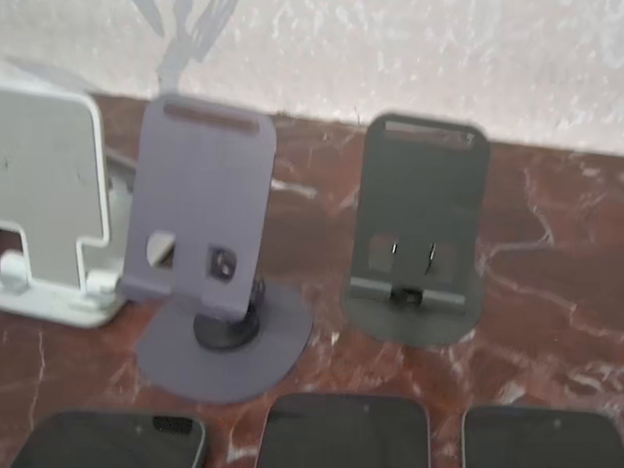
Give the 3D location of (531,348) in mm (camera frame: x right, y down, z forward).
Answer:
(118, 58, 263)

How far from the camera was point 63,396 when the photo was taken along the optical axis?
26.4 centimetres

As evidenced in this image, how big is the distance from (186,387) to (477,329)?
0.15m

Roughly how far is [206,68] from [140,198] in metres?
0.32

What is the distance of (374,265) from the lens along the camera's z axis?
26.4 cm

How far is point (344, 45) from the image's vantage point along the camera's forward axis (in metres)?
0.49

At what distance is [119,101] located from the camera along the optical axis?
51.6 centimetres

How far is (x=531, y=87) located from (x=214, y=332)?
34.8 centimetres

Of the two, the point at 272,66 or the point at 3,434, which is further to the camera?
the point at 272,66

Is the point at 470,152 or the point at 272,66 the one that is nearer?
the point at 470,152

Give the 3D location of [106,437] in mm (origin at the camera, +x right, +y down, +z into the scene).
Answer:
(-82, 80, 234)

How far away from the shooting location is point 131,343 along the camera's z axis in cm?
28.6

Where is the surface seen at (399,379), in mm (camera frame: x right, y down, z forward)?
(44, 68, 255)

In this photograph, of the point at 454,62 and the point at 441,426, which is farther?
the point at 454,62

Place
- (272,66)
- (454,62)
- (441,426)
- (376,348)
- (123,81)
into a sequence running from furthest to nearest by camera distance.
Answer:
1. (123,81)
2. (272,66)
3. (454,62)
4. (376,348)
5. (441,426)

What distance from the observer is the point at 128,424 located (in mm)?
238

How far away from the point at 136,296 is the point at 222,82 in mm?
334

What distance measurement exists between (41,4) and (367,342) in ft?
1.50

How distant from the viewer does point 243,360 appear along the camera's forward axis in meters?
0.27

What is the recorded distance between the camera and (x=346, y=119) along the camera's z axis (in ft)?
1.71

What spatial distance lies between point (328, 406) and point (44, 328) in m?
0.16

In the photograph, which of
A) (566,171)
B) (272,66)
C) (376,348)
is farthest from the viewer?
(272,66)

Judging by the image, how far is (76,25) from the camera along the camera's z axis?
0.55 m
